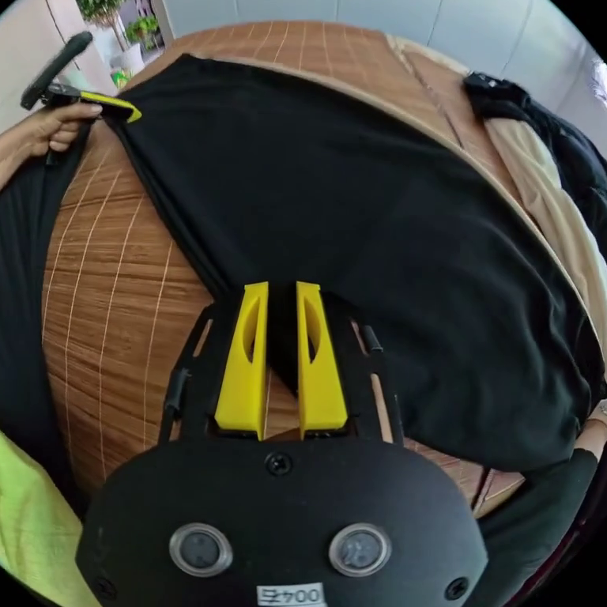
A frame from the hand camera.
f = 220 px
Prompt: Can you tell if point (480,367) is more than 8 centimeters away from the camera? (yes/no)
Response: yes

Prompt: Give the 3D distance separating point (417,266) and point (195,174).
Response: ~25 centimeters

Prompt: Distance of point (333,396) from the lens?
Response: ~7 centimeters

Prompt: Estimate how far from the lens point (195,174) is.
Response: ~20 centimeters

